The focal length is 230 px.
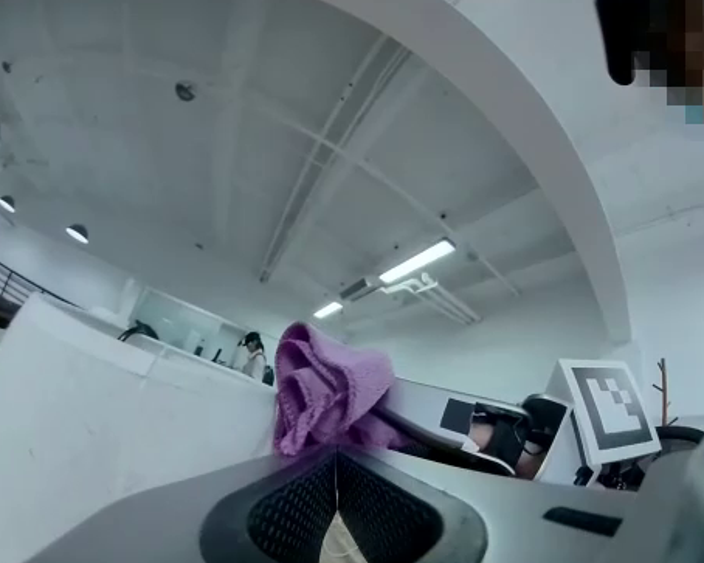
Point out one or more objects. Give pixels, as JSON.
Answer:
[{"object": "cloth", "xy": [327, 386]}, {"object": "shade", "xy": [90, 441]}]

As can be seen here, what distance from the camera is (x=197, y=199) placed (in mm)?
3882

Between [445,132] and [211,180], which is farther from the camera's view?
[211,180]

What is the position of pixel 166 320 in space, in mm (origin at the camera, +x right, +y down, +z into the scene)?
(-4776, 822, 4965)

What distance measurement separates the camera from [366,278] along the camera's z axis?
3.554m

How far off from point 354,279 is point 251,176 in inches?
103.97

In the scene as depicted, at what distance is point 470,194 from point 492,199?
0.816ft

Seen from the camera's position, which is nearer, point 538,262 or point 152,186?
point 538,262

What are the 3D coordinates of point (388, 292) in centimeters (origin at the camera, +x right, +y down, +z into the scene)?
(53.7, 15.3, 344.3)

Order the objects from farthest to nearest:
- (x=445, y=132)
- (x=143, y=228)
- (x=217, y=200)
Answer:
(x=143, y=228)
(x=217, y=200)
(x=445, y=132)

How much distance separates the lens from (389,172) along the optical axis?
2.679 metres

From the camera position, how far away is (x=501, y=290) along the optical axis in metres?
3.265

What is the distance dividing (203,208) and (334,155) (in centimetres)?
309.5

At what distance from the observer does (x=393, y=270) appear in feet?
10.281

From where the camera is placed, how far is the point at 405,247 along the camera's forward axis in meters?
3.554

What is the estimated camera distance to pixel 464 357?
11.038 ft

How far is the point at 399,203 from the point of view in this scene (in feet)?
9.747

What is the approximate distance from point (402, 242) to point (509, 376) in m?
2.382
